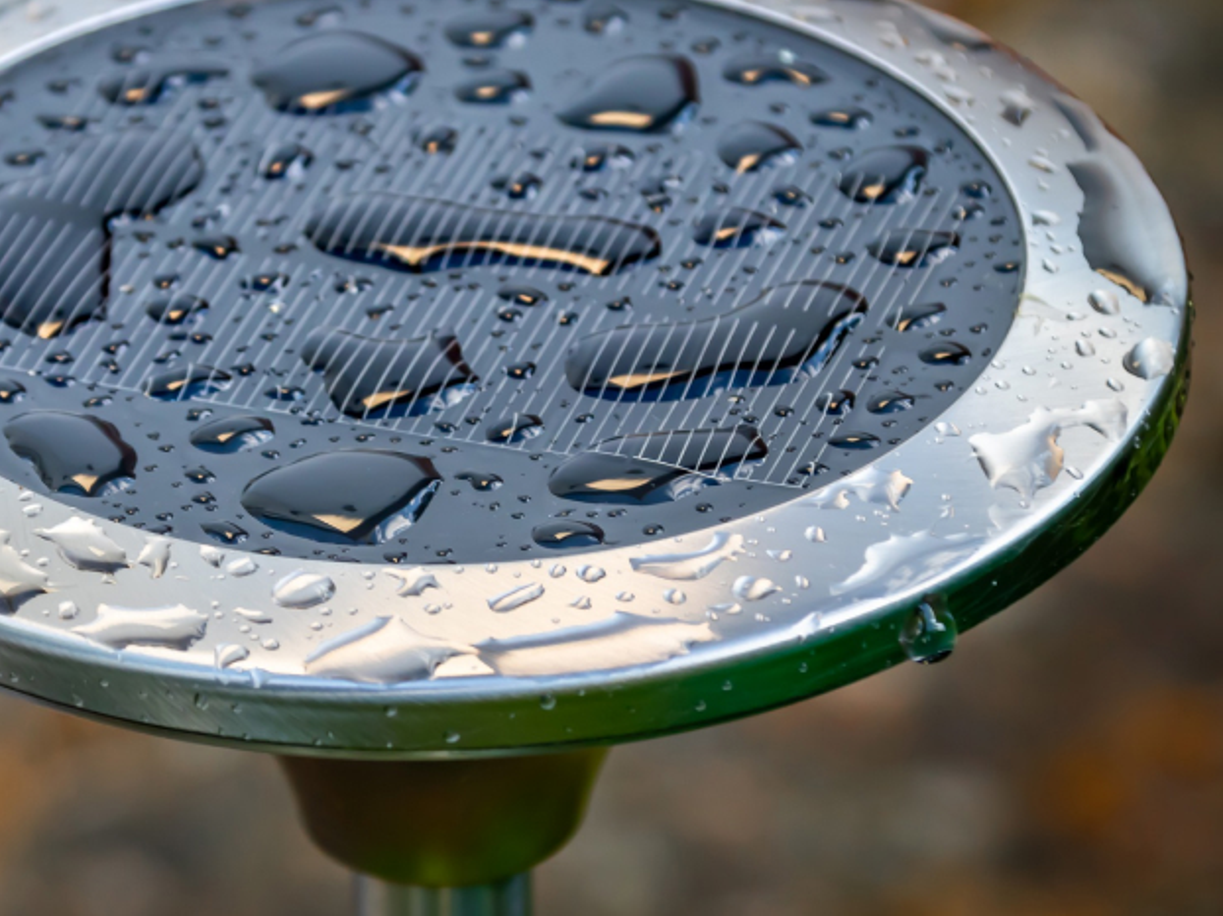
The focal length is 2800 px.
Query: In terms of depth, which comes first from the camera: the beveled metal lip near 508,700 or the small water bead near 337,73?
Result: beveled metal lip
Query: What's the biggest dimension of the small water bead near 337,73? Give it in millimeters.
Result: 14
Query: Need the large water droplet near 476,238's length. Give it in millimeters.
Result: 26
